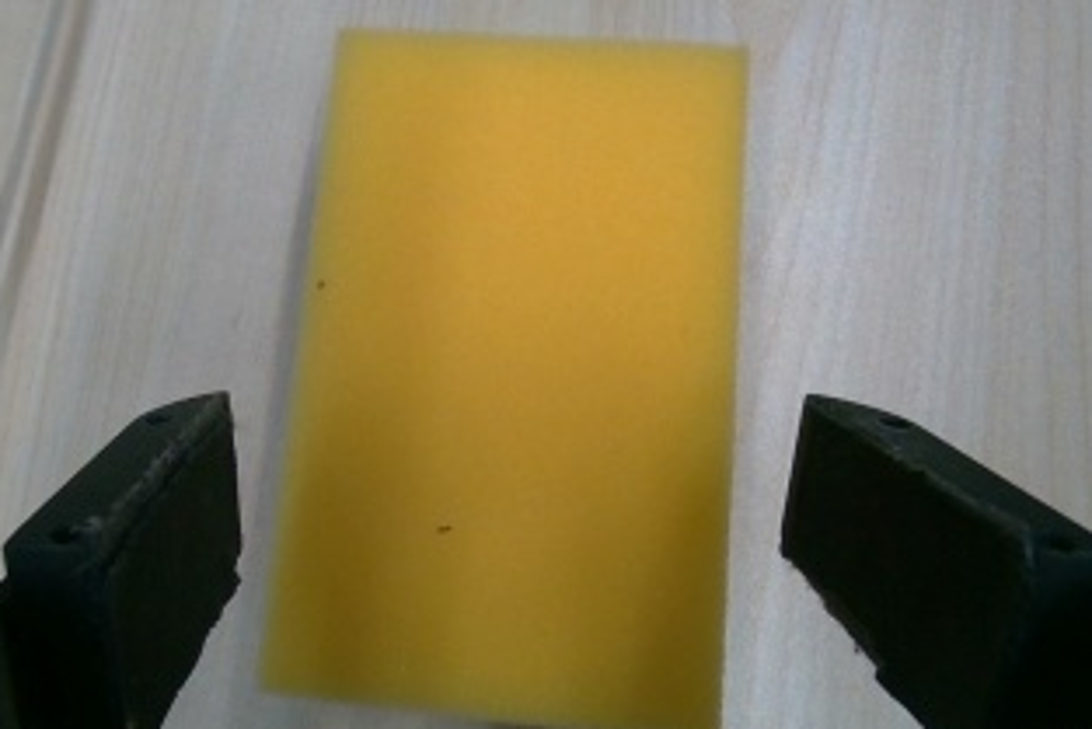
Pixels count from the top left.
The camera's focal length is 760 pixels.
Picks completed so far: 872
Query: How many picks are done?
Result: So far, 872 picks have been completed.
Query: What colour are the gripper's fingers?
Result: Black
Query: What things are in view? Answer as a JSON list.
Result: ["yellow rectangular block", "left gripper finger", "right gripper finger", "wood-grain surface"]
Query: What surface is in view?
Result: A pale wood-grain surface
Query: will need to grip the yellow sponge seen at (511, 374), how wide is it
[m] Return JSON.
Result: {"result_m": 0.069}
